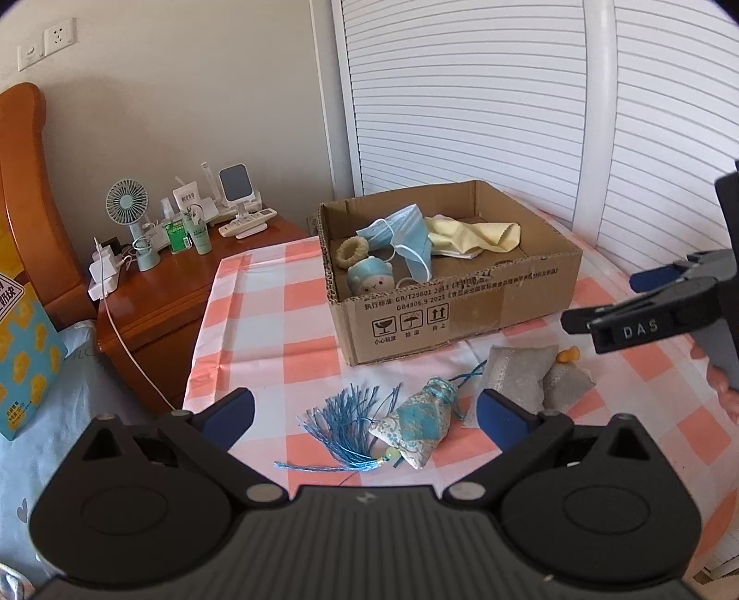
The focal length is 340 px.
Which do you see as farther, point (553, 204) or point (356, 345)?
point (553, 204)

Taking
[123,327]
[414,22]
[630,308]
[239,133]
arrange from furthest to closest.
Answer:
[239,133] → [414,22] → [123,327] → [630,308]

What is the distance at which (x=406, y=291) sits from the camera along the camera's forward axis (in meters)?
0.272

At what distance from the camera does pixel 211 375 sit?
320mm

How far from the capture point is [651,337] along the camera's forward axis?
0.132 meters

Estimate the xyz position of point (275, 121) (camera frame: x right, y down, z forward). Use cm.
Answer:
(-25.9, -54.6, 86.4)

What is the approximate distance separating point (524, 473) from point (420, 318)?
230mm

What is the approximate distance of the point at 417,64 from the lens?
63.0 cm

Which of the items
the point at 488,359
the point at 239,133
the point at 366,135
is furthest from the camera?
the point at 366,135

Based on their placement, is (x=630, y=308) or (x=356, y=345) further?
(x=356, y=345)

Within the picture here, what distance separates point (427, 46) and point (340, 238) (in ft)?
1.670

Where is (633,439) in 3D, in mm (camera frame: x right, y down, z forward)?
(72, 35, 66)

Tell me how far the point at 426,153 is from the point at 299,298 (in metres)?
0.552

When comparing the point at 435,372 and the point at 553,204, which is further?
the point at 553,204

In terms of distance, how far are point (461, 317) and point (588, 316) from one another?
127mm

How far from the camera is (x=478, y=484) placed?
0.063 metres

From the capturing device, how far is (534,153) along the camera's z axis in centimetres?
52.5

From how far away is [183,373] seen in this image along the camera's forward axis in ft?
1.993

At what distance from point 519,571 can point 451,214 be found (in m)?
0.516

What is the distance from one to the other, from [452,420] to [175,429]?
22.5cm

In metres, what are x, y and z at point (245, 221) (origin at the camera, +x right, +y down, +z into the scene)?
(-0.265, -0.197, 0.710)

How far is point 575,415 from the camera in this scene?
24.0 centimetres

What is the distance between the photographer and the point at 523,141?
0.530 m
